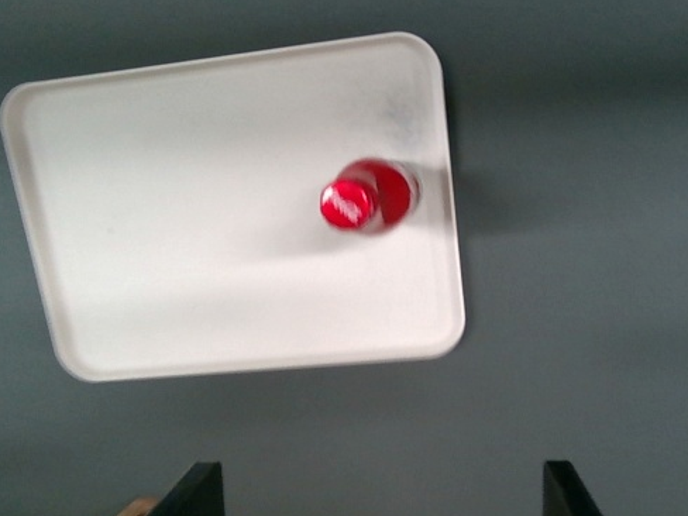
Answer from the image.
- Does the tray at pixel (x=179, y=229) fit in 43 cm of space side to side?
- Yes.
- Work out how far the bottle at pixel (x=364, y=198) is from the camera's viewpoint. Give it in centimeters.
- About 27.6 cm.
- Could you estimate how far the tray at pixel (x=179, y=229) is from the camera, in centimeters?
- About 47.6 cm.
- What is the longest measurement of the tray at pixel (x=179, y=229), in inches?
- About 15.2 in.
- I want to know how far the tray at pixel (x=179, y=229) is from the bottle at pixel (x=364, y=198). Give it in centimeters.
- About 26.9 cm.
